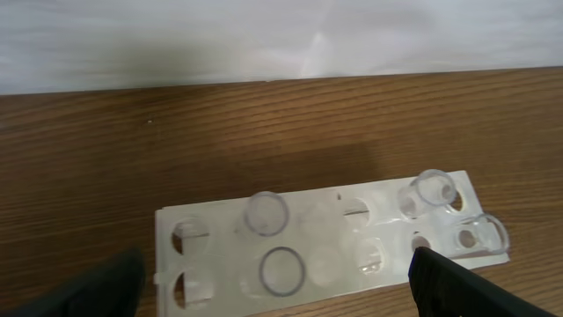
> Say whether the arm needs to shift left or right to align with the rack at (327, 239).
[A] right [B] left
A
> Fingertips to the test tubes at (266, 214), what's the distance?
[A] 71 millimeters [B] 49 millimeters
B
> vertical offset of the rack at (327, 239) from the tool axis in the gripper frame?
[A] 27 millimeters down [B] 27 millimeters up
A
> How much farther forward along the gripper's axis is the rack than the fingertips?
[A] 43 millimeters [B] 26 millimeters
A
